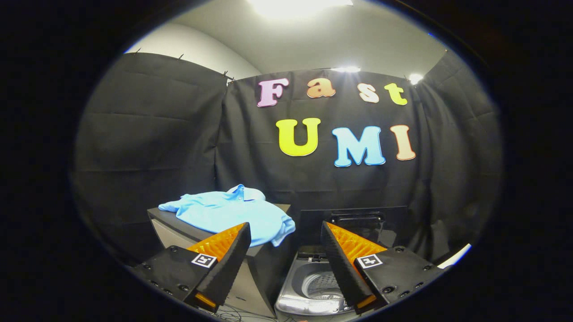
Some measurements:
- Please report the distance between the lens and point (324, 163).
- About 38.2 inches.
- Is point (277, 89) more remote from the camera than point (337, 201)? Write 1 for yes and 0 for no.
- 1
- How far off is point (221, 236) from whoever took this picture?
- About 4.1 inches.
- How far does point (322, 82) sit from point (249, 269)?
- About 53.9 inches.
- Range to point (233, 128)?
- About 40.4 inches.
